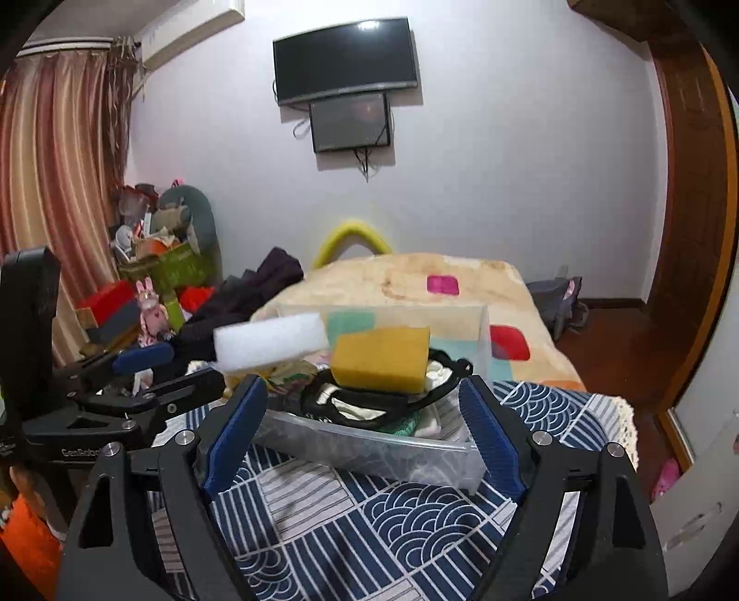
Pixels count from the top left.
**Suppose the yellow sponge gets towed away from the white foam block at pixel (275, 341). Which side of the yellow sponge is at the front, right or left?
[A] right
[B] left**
A

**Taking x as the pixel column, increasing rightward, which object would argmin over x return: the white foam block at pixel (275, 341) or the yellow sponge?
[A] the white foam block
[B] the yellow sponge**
A

